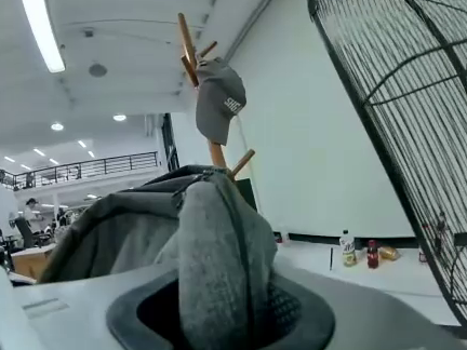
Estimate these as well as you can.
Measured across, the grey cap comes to 11.8 centimeters.
